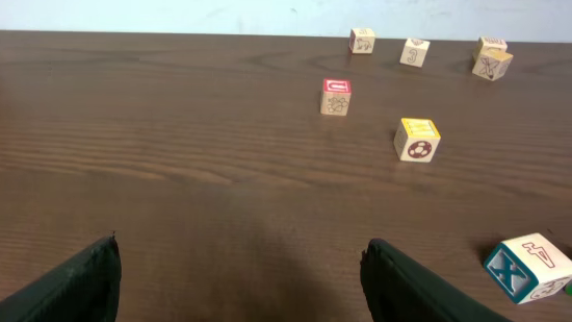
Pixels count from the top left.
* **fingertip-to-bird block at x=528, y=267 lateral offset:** right by 0.177 meters
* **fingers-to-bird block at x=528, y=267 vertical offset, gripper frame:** down by 0.090 meters
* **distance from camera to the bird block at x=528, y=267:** 0.205 meters
